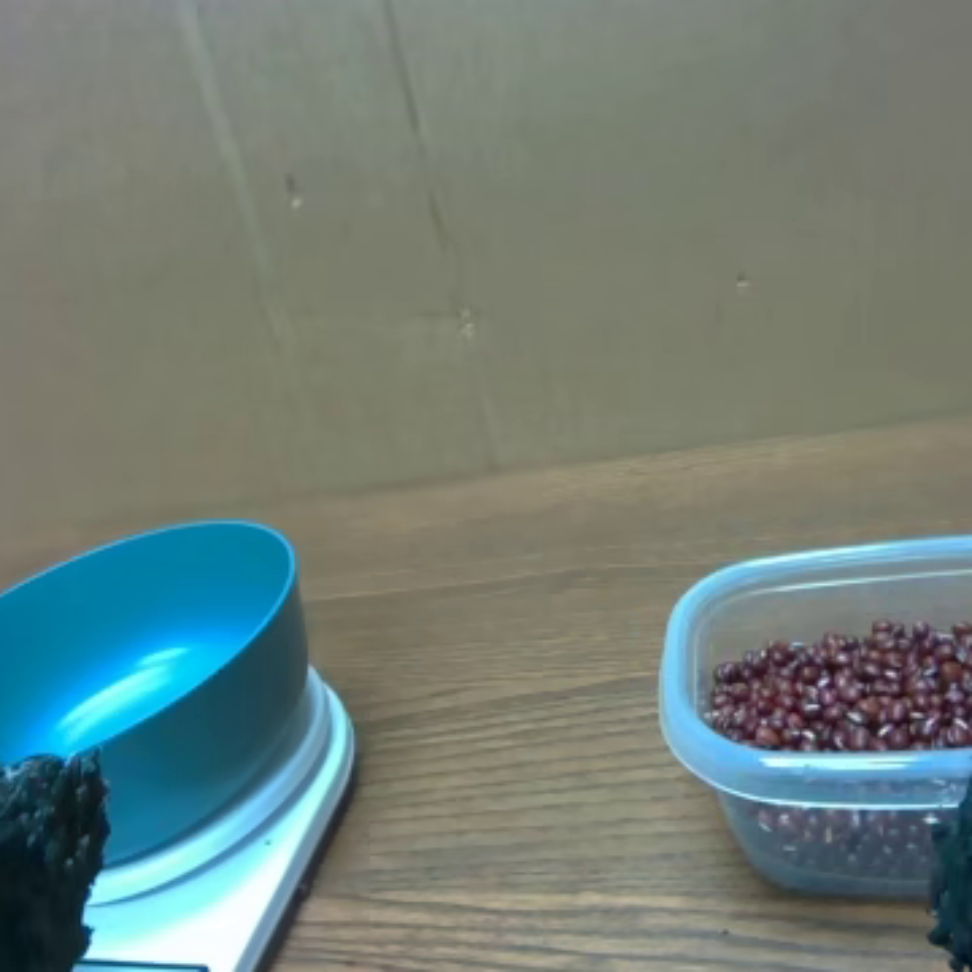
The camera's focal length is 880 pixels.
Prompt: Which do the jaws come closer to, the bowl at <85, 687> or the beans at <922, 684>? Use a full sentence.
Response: The hand is nearer to either the bowl at <85, 687> or the beans at <922, 684>, and that one is the beans.

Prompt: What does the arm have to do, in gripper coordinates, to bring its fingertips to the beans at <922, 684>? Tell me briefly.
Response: You'd move 0.132 m right, 0.117 m down and 0.173 m forward.

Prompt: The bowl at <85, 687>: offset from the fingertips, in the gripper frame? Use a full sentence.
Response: Move the gripper 0.212 m left, 0.184 m down and 0.256 m forward.

